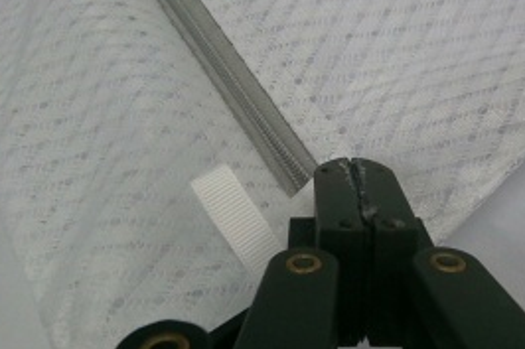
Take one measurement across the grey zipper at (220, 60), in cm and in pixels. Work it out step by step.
True span ≈ 1.1 cm
Endpoints: (207, 70), (236, 50)
Apparent span = √((236 - 207)² + (70 - 50)²) = 35 px
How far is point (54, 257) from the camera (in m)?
0.106
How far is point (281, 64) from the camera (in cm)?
12.4
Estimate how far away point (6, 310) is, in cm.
12.3
